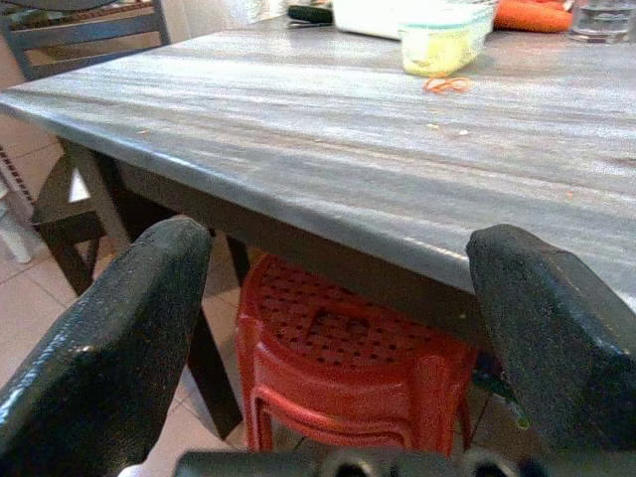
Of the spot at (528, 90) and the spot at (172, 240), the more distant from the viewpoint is the spot at (528, 90).
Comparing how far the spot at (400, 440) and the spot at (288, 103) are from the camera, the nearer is the spot at (288, 103).
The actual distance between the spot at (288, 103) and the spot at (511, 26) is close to 32.3 centimeters.
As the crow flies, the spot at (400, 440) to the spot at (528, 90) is 37.0 centimeters.
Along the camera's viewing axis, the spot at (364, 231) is 20.0 centimeters out.
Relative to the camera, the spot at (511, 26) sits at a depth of 48.6 centimeters.
